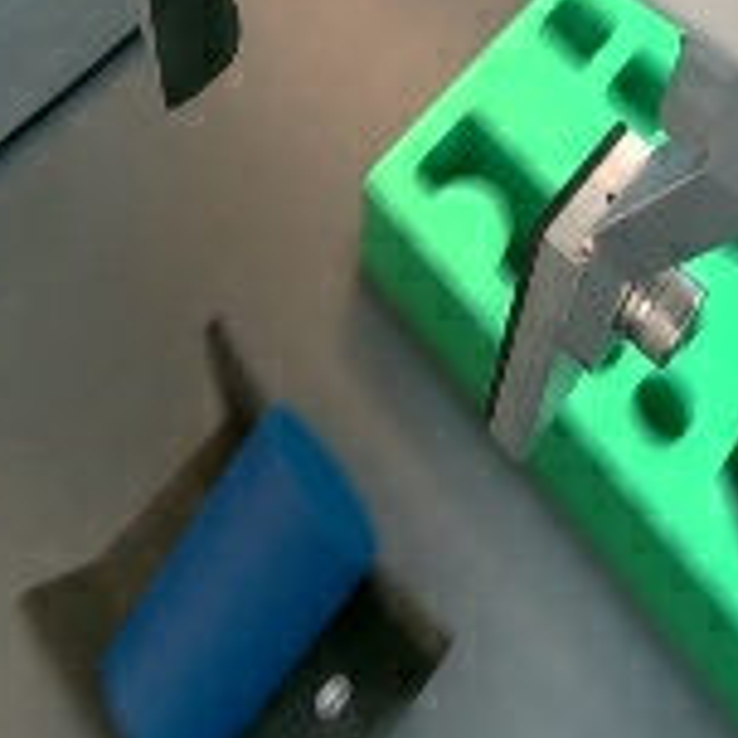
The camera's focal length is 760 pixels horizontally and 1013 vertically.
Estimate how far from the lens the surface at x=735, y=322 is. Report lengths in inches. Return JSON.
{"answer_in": 12.4}
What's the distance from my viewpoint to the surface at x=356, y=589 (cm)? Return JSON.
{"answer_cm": 29.0}
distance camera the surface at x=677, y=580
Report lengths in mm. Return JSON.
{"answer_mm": 297}
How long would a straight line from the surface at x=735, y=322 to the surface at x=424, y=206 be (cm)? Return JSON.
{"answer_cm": 13.0}
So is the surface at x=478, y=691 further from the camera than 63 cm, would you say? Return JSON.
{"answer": false}
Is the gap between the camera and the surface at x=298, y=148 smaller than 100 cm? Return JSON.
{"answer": true}
